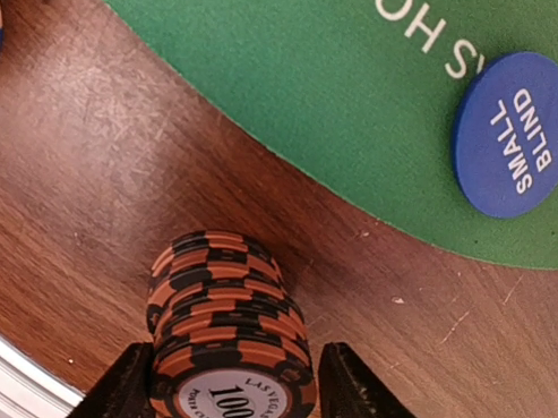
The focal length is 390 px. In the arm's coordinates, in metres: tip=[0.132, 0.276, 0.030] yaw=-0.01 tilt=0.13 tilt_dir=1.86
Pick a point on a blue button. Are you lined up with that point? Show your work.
Blue button: at (515, 134)
Going straight down, the gripper lands at: (238, 365)
Error right in the image ≈ 0.077 m
Error up in the image ≈ 0.059 m
Image right, in the arm's axes = (cos(yaw), sin(yaw)) = (cos(-0.01), sin(-0.01)) = (1.000, -0.010)
Image up, in the arm's axes = (-sin(yaw), cos(yaw)) = (0.010, 1.000)
Move = error right × image right + error up × image up = 0.077 × (1.000, -0.010) + 0.059 × (0.010, 1.000) = (0.078, 0.058) m
Goal = tip + move = (0.132, 0.276) + (0.078, 0.058) = (0.210, 0.334) m
Length of the move = √(0.078² + 0.058²) = 0.097 m
Lined up (within 0.02 m)? 0.097 ≥ 0.02, so no
